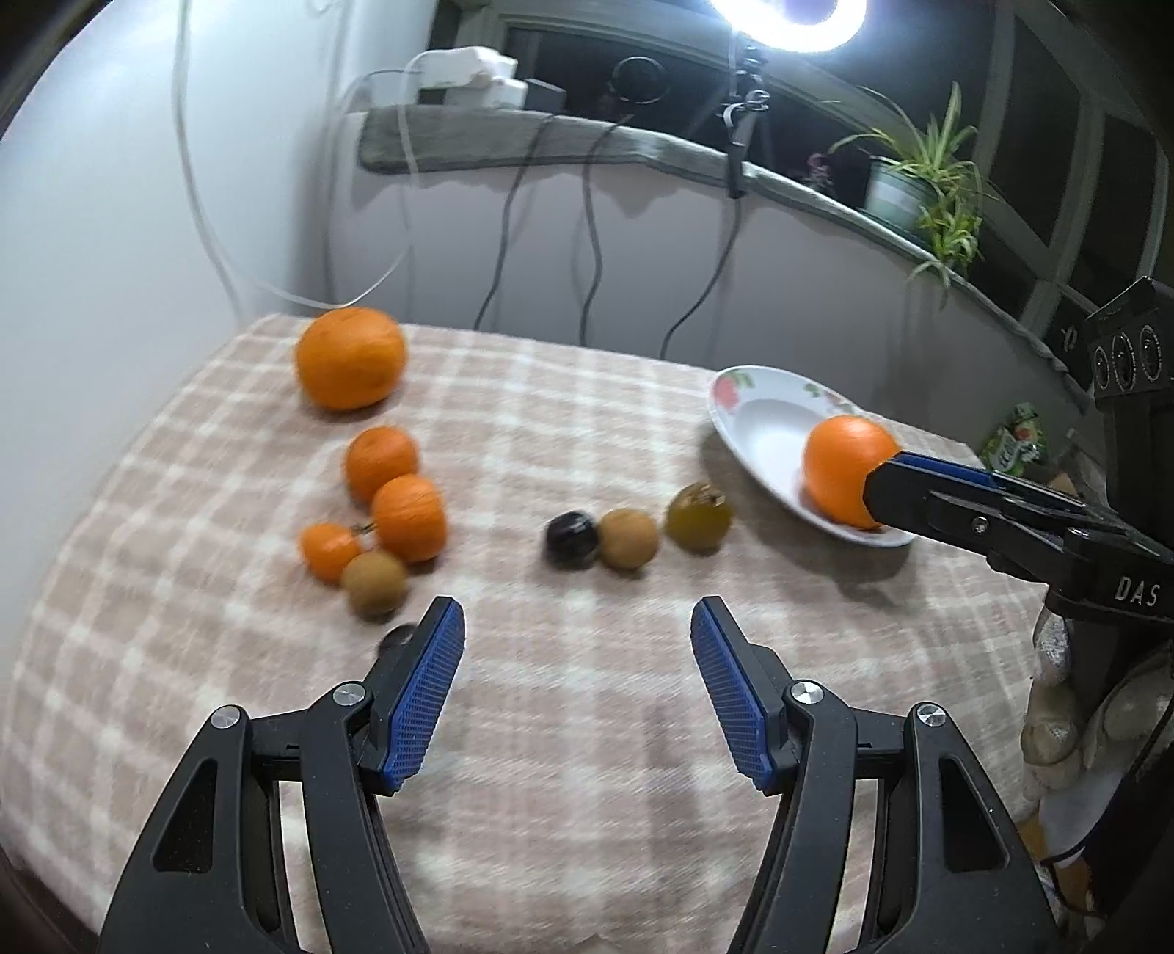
If the left and right halves of the photo were swapped, would the part of the white floral plate near 764,412 end up in the left half?
1. no
2. yes

2

For an arm entering from the left edge of the camera's view, which of the small dark fruit near 572,538 or the large orange near 352,356 is first in line?
1. the large orange
2. the small dark fruit

1

Pick the item nearer the photo's left edge: the small dark fruit near 572,538 or the large orange near 352,356?
1. the small dark fruit
2. the large orange

2

